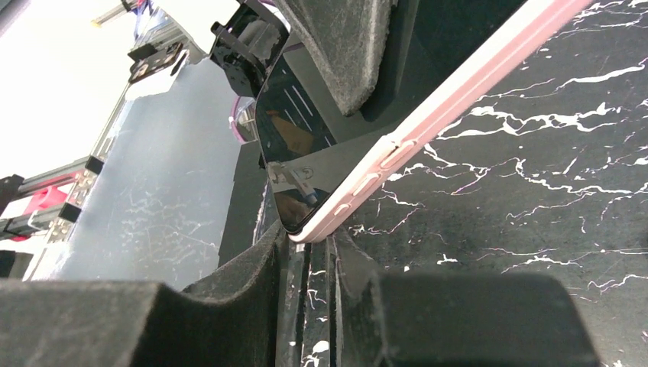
**Question:** Distance of pixel 464,199 relative to pixel 575,28 in inches? Just the number.
**Answer:** 8.6

**Question:** Distance of pixel 448,171 relative to pixel 444,105 in inches? Just the number.
**Answer:** 10.3

**Question:** Distance of pixel 232,214 relative to pixel 538,74 in inches? Just the number.
**Answer:** 14.7

